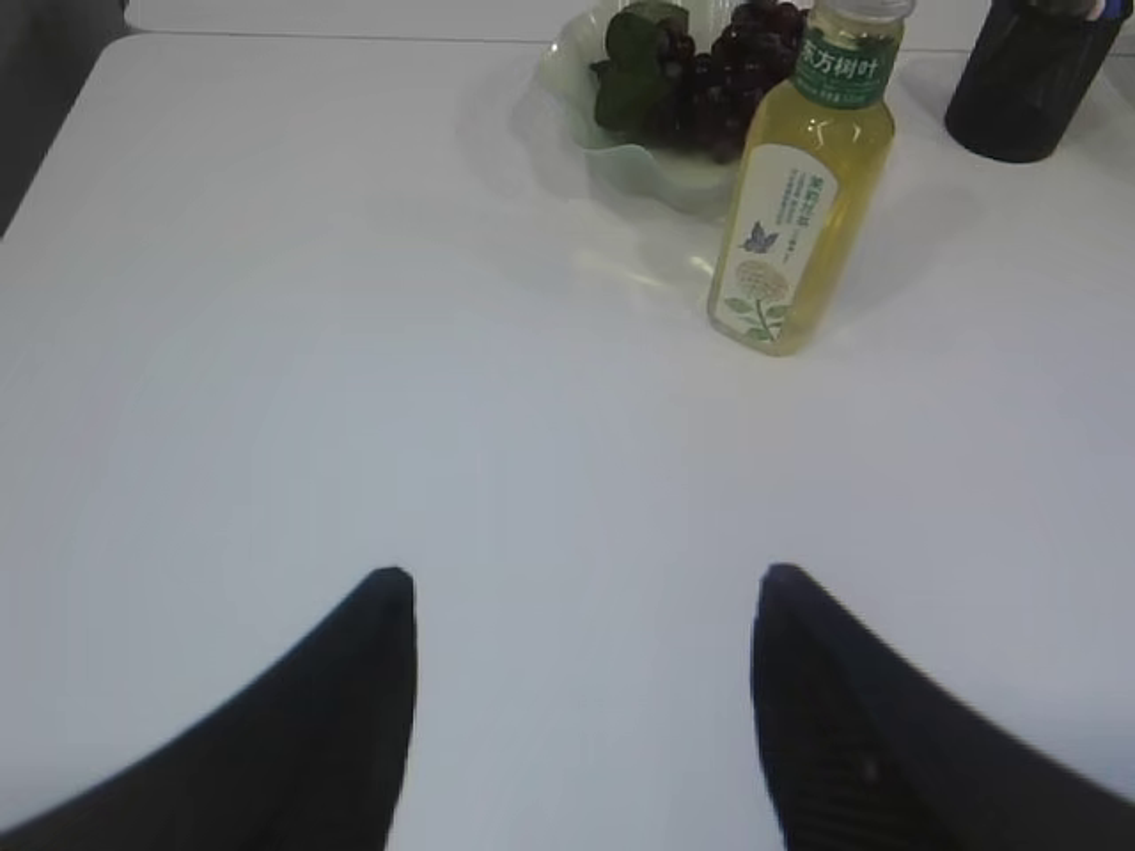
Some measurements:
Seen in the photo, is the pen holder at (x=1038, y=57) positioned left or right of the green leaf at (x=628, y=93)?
right
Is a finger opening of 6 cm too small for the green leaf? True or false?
false
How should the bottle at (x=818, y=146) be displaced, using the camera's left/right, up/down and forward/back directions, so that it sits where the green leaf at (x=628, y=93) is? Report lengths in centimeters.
left: 6.9 cm / up: 8.1 cm / forward: 16.7 cm
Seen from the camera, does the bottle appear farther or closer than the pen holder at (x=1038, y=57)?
closer
